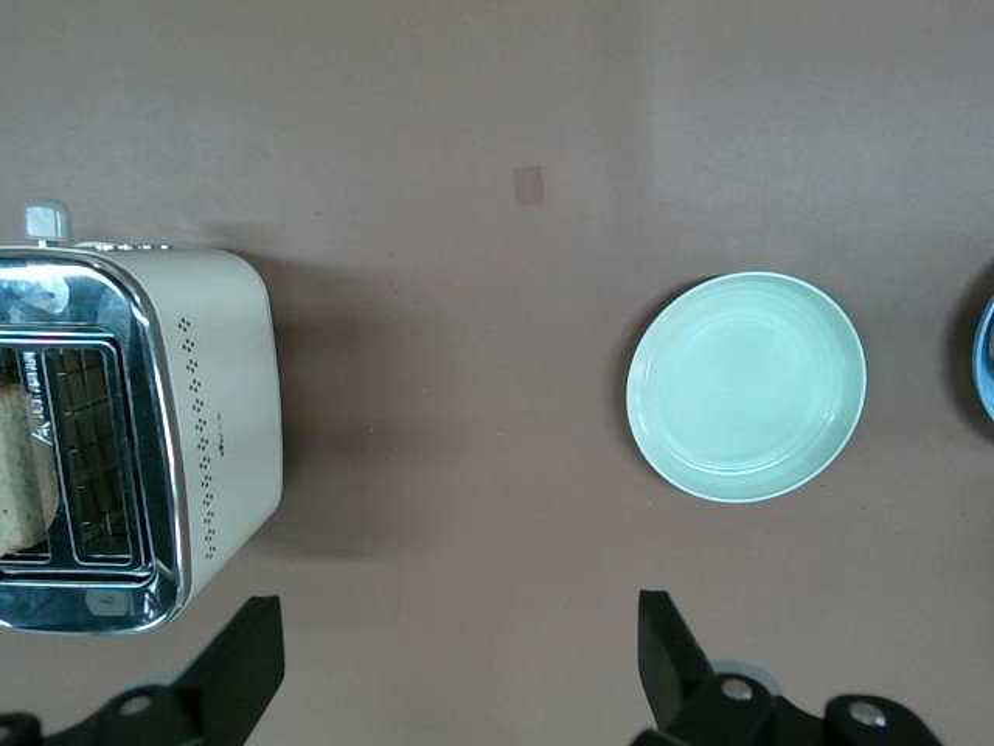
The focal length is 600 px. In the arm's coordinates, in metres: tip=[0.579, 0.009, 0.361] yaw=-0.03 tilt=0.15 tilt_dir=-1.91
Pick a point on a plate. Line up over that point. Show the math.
Plate: at (747, 376)
Where the gripper would land: (509, 352)
Error right in the image ≈ 0.204 m
Error up in the image ≈ -0.022 m
Image right, in the arm's axes = (cos(yaw), sin(yaw)) = (cos(-0.03), sin(-0.03)) = (1.000, -0.030)
Image up, in the arm's axes = (-sin(yaw), cos(yaw)) = (0.030, 1.000)
Move = error right · image right + error up · image up = 0.204 · (1.000, -0.030) + (-0.022) · (0.030, 1.000) = (0.203, -0.028) m
New position = tip + move = (0.579, 0.009) + (0.203, -0.028) = (0.782, -0.019) m
Distance to move = √(0.203² + (-0.028)²) = 0.205 m
Lined up before the move (within 0.02 m)? 0.205 ≥ 0.02, so no
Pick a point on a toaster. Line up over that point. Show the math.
Toaster: at (143, 443)
Where the gripper would land: (509, 352)
Error right in the image ≈ -0.214 m
Error up in the image ≈ -0.017 m
Image right, in the arm's axes = (cos(yaw), sin(yaw)) = (cos(-0.03), sin(-0.03)) = (1.000, -0.030)
Image up, in the arm's axes = (-sin(yaw), cos(yaw)) = (0.030, 1.000)
Move = error right · image right + error up · image up = -0.214 · (1.000, -0.030) + (-0.017) · (0.030, 1.000) = (-0.215, -0.011) m
New position = tip + move = (0.579, 0.009) + (-0.215, -0.011) = (0.364, -0.002) m
Distance to move = √((-0.215)² + (-0.011)²) = 0.215 m
Lined up before the move (within 0.02 m)? 0.215 ≥ 0.02, so no
